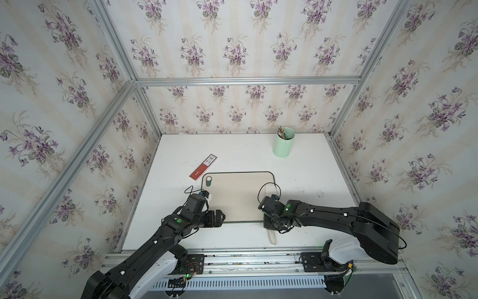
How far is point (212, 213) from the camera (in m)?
0.730
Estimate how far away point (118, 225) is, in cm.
85.2
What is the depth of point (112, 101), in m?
0.813
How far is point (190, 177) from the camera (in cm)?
100.7
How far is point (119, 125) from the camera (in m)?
0.879
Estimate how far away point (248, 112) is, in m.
1.155
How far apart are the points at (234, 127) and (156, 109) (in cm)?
50.3
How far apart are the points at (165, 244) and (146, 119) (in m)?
0.837
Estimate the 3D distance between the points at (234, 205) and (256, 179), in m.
0.184
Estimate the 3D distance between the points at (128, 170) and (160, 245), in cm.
59.0
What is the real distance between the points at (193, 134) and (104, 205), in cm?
65.5
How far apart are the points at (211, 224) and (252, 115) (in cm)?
71.3
